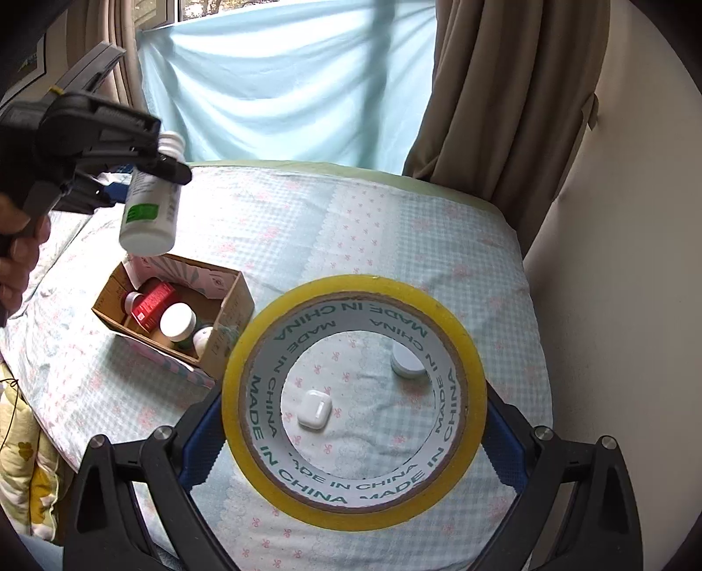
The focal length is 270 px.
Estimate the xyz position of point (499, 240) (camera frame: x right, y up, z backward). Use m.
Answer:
(0.391, 0.157, -0.617)

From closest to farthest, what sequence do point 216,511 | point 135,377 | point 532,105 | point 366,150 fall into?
point 216,511 < point 135,377 < point 532,105 < point 366,150

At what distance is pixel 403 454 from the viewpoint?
345mm

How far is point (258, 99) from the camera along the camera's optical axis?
774 mm

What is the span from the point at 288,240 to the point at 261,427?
20.66 inches

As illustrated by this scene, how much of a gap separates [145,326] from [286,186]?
510mm

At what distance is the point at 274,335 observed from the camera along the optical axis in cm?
9.6

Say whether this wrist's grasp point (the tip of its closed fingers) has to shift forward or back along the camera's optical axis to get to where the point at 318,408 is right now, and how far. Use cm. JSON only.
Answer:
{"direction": "forward", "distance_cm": 24.4}

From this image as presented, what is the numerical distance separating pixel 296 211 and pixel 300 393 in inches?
17.16

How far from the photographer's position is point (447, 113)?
0.56m

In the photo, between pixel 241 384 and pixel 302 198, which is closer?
pixel 241 384

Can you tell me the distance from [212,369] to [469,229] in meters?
0.64

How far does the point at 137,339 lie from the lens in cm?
32.5

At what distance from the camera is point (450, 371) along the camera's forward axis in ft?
0.30

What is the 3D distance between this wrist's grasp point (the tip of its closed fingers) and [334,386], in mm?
298

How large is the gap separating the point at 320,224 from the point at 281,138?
605 millimetres

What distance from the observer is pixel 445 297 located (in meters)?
0.51

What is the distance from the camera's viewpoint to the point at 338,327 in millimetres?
109

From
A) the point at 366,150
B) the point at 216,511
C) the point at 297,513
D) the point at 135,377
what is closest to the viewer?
the point at 297,513

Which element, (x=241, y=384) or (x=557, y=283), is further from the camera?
(x=557, y=283)

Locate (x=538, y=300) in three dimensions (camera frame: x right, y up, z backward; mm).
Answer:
(578, 1, -687)

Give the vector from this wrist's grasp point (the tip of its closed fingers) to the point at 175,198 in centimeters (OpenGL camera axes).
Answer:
(-13.4, 11.4, -3.2)

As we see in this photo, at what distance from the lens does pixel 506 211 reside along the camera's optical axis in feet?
2.49

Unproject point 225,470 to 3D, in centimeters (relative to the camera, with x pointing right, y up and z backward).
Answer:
(-18.6, -25.1, -31.1)

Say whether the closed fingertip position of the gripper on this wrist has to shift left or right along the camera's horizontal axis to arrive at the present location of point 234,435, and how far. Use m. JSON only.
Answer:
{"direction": "left", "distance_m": 0.043}

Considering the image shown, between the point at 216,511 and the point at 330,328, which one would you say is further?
the point at 216,511

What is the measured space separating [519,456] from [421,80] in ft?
3.22
